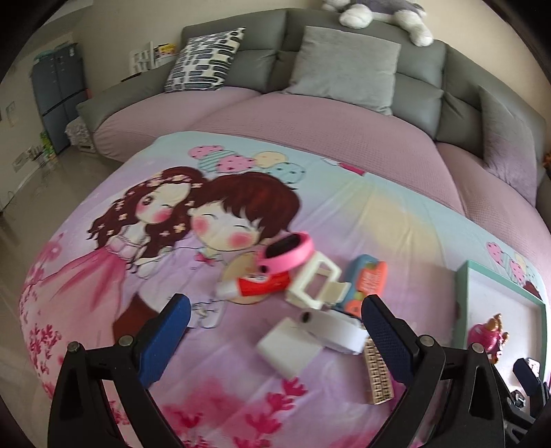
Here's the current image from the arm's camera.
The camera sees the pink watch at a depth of 19.3cm.
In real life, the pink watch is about 6.0cm long.
